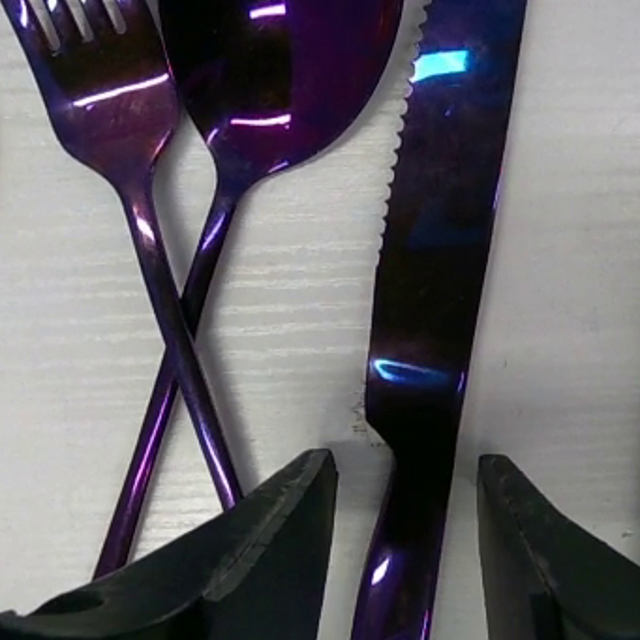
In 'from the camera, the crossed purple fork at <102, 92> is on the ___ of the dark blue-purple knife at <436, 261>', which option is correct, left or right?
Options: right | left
left
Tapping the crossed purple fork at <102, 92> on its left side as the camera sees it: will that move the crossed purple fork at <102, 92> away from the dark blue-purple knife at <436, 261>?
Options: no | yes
no
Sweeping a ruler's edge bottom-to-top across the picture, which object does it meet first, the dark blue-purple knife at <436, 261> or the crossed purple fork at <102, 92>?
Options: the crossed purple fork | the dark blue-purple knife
the dark blue-purple knife
